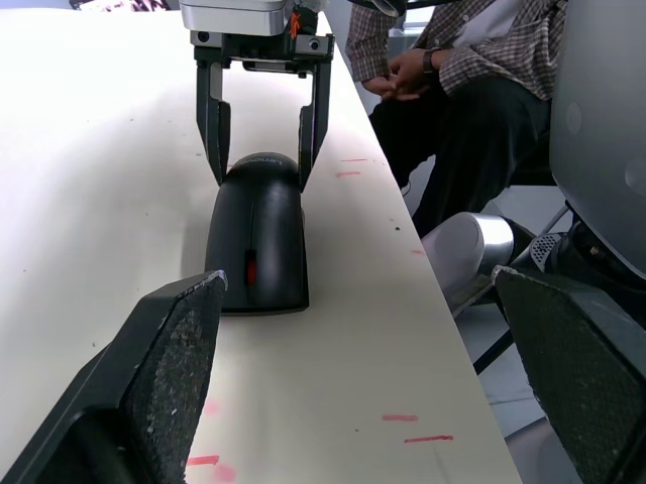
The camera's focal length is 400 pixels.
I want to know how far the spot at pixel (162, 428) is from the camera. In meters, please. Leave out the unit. 0.064
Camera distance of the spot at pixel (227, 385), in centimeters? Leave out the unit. 19.1
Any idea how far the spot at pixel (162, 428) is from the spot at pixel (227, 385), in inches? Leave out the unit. 5.3
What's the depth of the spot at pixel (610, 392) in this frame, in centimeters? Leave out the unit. 6.3
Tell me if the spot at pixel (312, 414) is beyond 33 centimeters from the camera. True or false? false
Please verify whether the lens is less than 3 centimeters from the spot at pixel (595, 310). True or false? false
